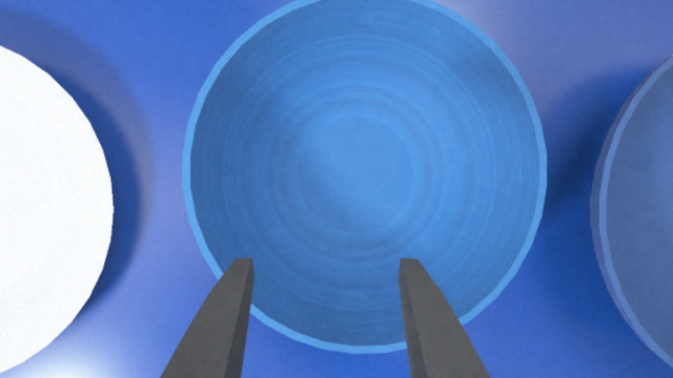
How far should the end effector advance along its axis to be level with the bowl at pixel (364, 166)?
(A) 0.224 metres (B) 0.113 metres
B
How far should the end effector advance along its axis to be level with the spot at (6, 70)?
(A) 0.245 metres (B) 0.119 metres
B
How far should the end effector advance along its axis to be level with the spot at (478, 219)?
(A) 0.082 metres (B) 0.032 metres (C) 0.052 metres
A
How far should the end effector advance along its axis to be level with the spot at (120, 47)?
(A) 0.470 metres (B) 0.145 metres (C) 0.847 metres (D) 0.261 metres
B
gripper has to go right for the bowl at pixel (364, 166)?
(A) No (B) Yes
B
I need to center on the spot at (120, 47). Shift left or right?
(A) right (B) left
B
